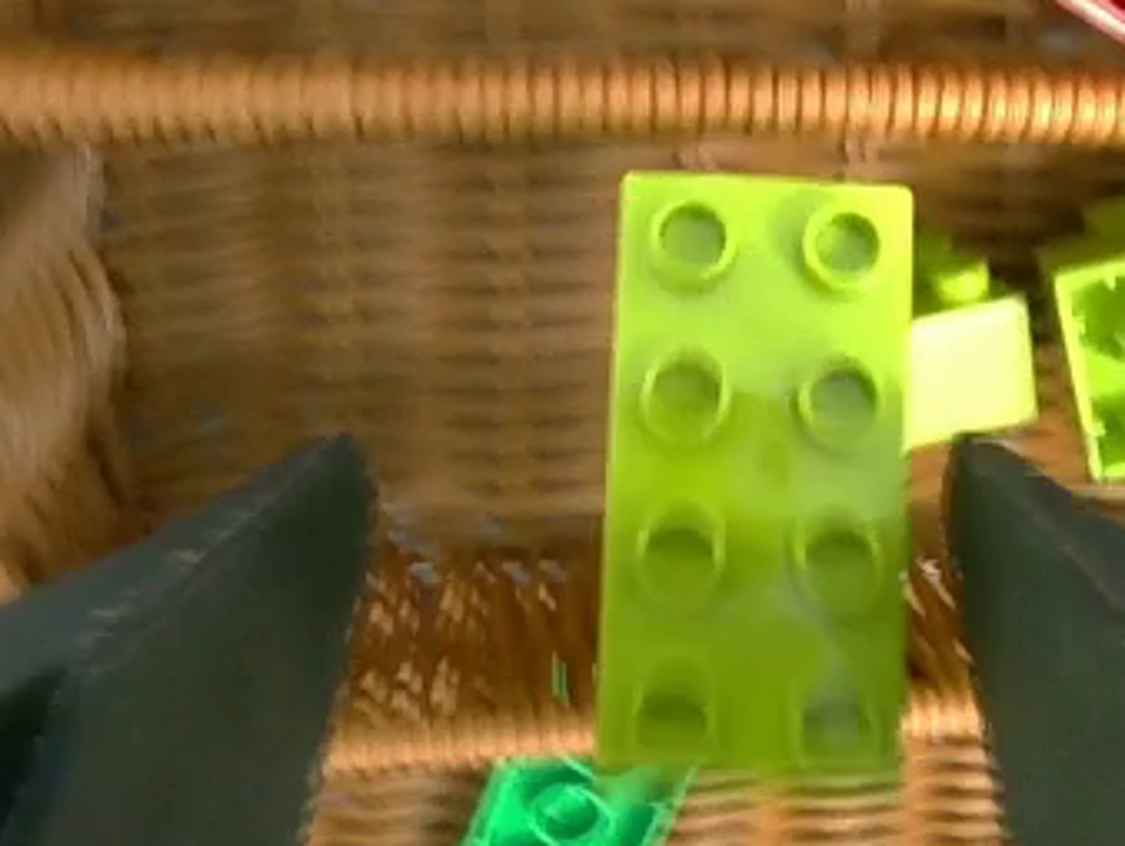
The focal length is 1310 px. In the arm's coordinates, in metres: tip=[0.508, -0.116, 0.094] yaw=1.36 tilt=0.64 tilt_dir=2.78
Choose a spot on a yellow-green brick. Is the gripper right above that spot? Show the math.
Yellow-green brick: at (760, 471)
Going straight down, the gripper lands at: (652, 466)
Gap right in the picture ≈ 0.010 m
Gap up in the picture ≈ 0.005 m
Picture right, in the arm's axes = (cos(yaw), sin(yaw)) = (cos(1.36), sin(1.36)) = (0.209, 0.978)
Picture up, in the arm's axes = (-sin(yaw), cos(yaw)) = (-0.978, 0.209)
Move = gap right · picture right + gap up · picture up = 0.010 · (0.209, 0.978) + 0.005 · (-0.978, 0.209) = (-0.003, 0.011) m
Goal = tip + move = (0.508, -0.116) + (-0.003, 0.011) = (0.505, -0.105) m
Length of the move = √((-0.003)² + 0.011²) = 0.011 m
Lined up (within 0.02 m)? 0.011 < 0.02, so yes
